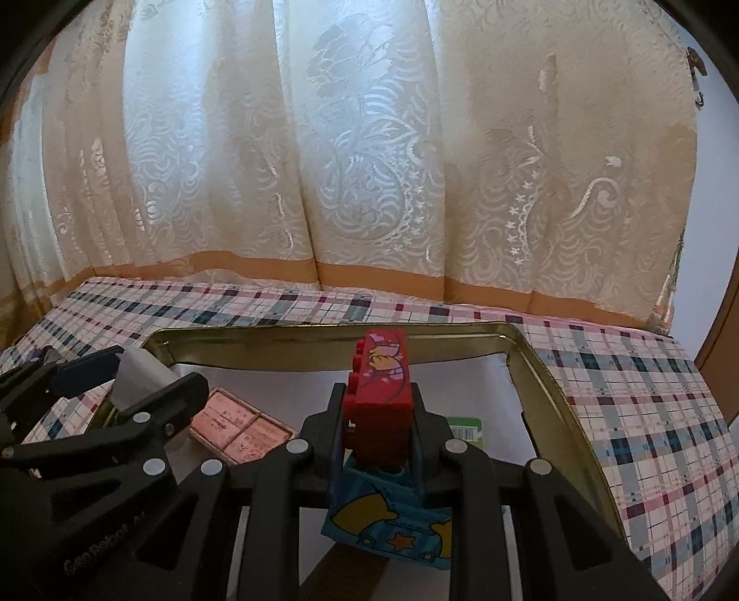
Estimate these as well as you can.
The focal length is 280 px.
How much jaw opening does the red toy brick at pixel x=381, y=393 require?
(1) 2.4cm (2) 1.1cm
(1) 2.4cm
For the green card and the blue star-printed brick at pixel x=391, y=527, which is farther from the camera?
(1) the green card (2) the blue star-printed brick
(1) the green card
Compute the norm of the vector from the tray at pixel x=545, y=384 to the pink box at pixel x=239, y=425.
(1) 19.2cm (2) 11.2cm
(1) 19.2cm
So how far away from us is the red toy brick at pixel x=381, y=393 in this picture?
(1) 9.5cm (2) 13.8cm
(1) 9.5cm
